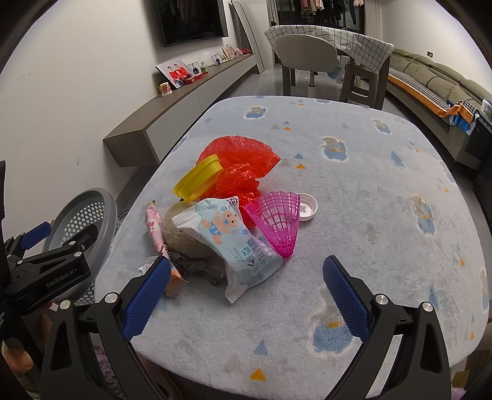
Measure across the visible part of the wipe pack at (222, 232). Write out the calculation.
Physical span ≈ 10.5 cm
Opposite edges: (200, 201), (258, 283)
Apparent span = √((258 − 200)² + (283 − 201)²) = 100 px
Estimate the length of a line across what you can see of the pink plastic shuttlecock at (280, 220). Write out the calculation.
Physical span ≈ 4.5 cm
Opposite edges: (263, 234), (299, 207)
Apparent span = √((299 − 263)² + (234 − 207)²) = 45 px
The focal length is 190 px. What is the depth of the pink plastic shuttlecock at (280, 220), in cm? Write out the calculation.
Depth = focal length × physical span ÷ apparent span = 190 × 4.5 ÷ 45 = 19.0 cm
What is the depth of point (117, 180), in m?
0.870
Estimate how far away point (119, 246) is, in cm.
24.3
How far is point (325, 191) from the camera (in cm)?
26.6
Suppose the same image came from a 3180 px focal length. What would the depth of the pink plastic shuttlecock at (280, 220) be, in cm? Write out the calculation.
Depth = focal length × physical span ÷ apparent span = 3180 × 4.5 ÷ 45 = 318.0 cm
